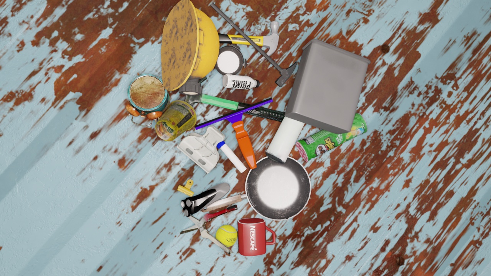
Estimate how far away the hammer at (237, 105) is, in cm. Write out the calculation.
Edges: (179, 91), (284, 112)
Real size across the view ≈ 33.6 cm
Apparent size = √((284 − 179)² + (112 − 91)²) = 107 px
Focal length ≈ 350 px
Depth = focal length × real size / apparent size = 350 × 33.6 / 107 = 109.9 cm
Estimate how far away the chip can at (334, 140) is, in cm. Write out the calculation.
Edges: (298, 152), (365, 121)
Real size across the view ≈ 23.2 cm
Apparent size = √((365 − 298)² + (152 − 121)²) = 74 px
Depth = focal length × real size / apparent size = 350 × 23.2 / 74 = 109.7 cm
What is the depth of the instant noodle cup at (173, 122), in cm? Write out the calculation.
Edges: (189, 104), (163, 140)
Real size across the view ≈ 13.0 cm
Apparent size = √((189 − 163)² + (140 − 104)²) = 44 px
Depth = focal length × real size / apparent size = 350 × 13.0 / 44 = 103.4 cm
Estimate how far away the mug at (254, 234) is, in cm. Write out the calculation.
Edges: (237, 236), (275, 236)
Real size across the view ≈ 11.7 cm
Apparent size = 275 − 237 = 38 px
Depth = focal length × real size / apparent size = 350 × 11.7 / 38 = 107.8 cm
